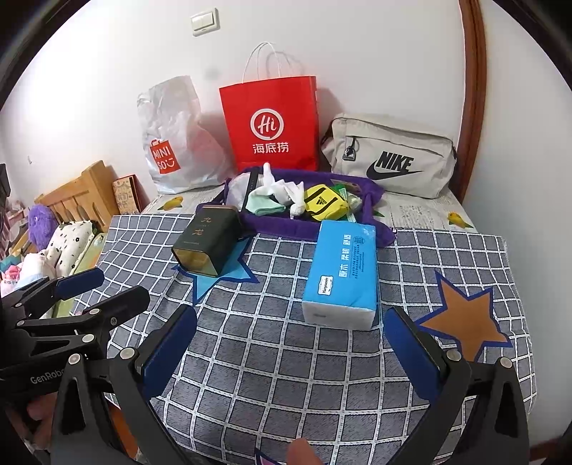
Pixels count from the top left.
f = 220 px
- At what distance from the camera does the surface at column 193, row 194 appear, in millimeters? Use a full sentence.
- Relative to the camera, the surface at column 193, row 194 sits at a depth of 573 mm.
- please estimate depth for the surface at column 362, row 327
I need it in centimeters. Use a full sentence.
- From where the picture was taken, the surface at column 362, row 327 is about 25.5 cm away.
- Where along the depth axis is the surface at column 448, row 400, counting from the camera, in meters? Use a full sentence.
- The estimated depth of the surface at column 448, row 400 from the camera is 0.041 m.
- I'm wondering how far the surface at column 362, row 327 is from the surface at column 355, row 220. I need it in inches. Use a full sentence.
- From the surface at column 355, row 220 to the surface at column 362, row 327 it is 8.0 in.
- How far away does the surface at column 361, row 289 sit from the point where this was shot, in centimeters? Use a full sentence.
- From the lens, the surface at column 361, row 289 is about 24.6 cm away.
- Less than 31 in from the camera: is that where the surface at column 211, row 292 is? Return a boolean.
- True
